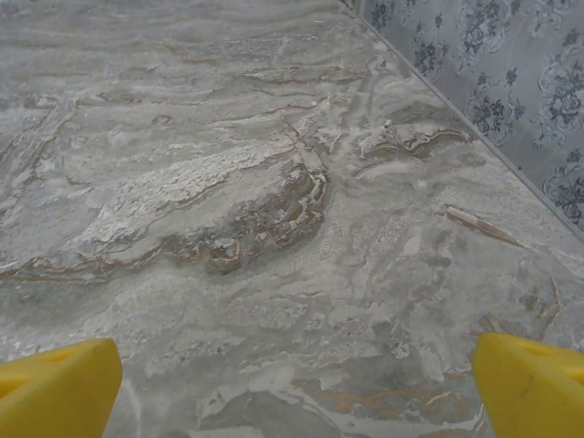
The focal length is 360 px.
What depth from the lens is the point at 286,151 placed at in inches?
10.24

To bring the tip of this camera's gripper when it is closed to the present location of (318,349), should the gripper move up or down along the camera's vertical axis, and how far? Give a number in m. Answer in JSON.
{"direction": "down", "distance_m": 0.028}

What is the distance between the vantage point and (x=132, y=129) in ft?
0.891

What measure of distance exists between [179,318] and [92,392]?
98 millimetres

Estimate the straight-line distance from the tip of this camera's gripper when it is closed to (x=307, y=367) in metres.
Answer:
0.082

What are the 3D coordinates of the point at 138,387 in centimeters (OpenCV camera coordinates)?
(-7.0, 7.6, 16.0)

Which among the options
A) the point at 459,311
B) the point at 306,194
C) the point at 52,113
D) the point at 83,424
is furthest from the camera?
the point at 52,113

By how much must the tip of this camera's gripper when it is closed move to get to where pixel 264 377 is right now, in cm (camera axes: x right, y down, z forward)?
(-1.5, 3.8, 7.1)

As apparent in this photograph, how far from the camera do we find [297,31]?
380 millimetres

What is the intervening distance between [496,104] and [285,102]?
0.206 m

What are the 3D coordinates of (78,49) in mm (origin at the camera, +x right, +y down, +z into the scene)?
(-211, -165, 345)

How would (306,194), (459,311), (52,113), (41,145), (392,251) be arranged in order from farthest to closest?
(52,113) → (41,145) → (306,194) → (392,251) → (459,311)

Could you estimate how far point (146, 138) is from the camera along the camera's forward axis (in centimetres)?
26.6

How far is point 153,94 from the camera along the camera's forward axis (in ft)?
0.986

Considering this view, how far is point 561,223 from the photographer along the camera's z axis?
22.7 cm

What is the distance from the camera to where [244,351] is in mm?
171

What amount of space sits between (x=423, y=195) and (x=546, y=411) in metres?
0.180

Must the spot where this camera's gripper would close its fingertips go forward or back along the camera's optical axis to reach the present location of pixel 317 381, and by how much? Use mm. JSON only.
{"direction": "forward", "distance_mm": 70}

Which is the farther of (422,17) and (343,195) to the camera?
(422,17)

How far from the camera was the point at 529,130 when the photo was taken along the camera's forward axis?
309 millimetres

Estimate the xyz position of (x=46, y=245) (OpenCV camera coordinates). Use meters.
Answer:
(-0.144, 0.015, 0.205)

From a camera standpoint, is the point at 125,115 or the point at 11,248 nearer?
the point at 11,248

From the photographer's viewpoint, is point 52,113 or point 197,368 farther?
point 52,113

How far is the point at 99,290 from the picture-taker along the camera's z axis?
0.188 metres

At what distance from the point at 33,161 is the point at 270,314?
0.667 feet

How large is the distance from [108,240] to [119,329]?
5.8 cm

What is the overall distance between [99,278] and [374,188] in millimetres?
176
